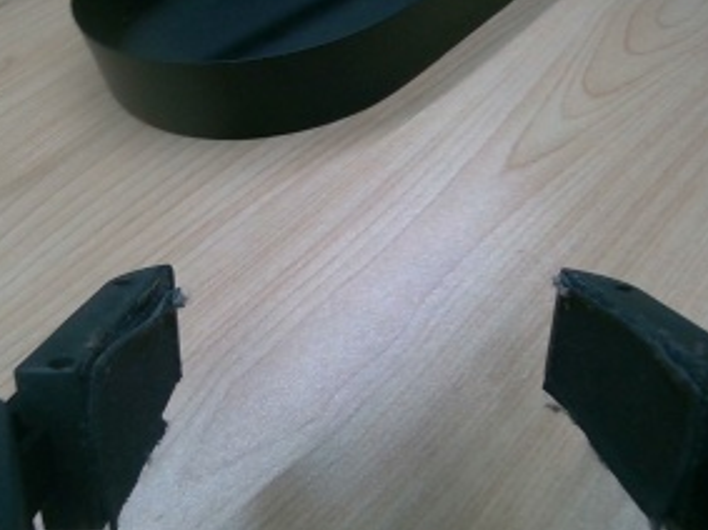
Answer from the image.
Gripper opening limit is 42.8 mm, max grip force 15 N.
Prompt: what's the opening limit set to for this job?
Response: 42.8 mm

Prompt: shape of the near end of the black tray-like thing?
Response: It's rounded, with a smoothly curved wall.

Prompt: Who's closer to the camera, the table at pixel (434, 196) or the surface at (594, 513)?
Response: the surface at (594, 513)

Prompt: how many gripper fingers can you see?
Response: Two

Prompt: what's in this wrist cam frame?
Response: A light wood-grain surface with a dark, low-walled tray-like object at the top and two dark gripper fingers at the lower left and right.

